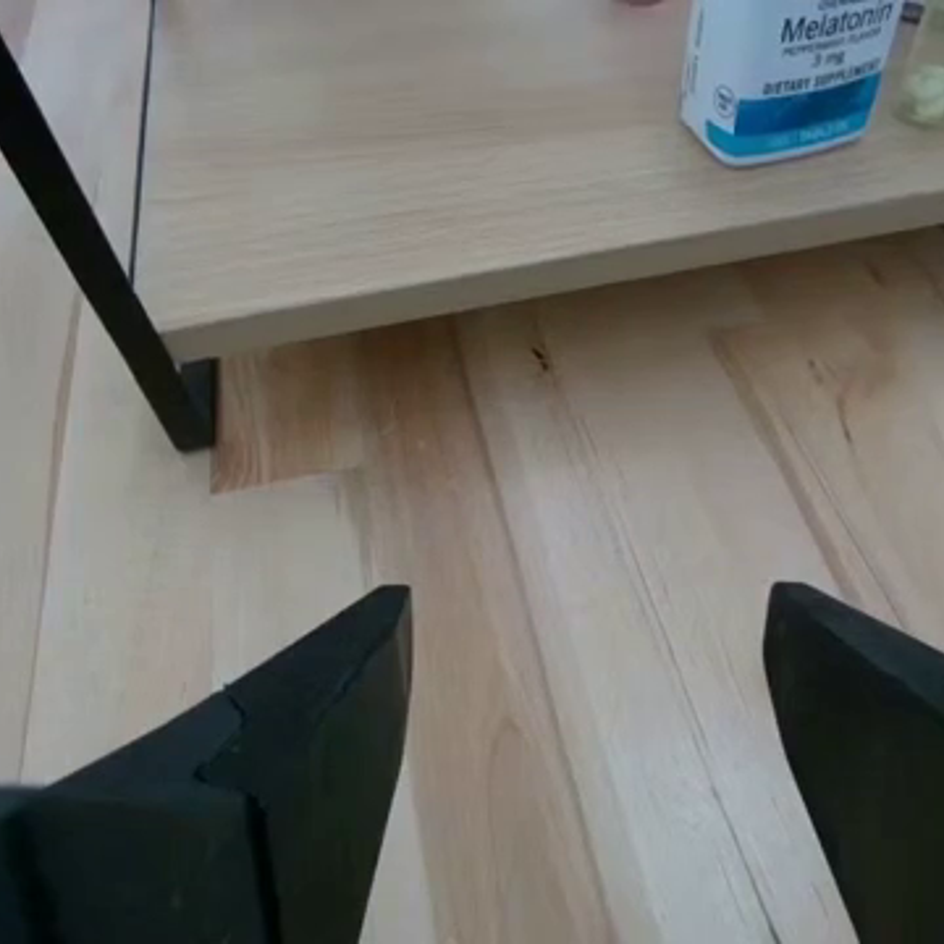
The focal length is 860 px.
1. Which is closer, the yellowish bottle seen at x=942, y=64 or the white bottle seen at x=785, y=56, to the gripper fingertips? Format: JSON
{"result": "white bottle"}
